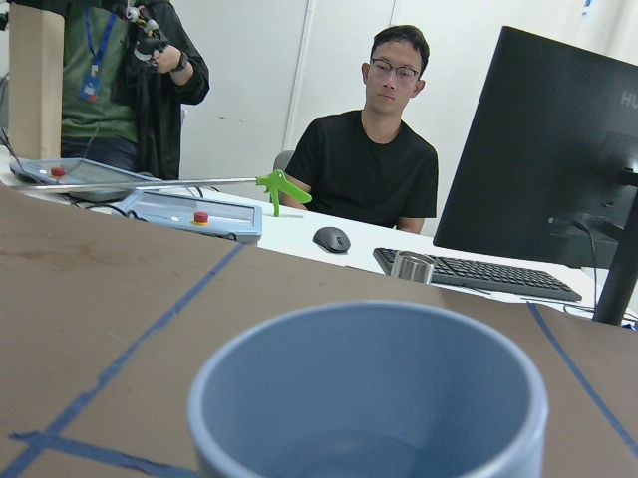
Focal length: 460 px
Determine whether the surface at (175,369) is located at a distance greater than 7 inches from the camera.
Yes.

Determine whether the monitor near (558,149) is located at a distance greater than 13 inches from the camera.
Yes.

Determine whether the surface at (44,105) is located at a distance greater than 93 inches from the camera.
No.

Determine whether the surface at (490,338) is located at a distance greater than 10 inches from the camera.
No.

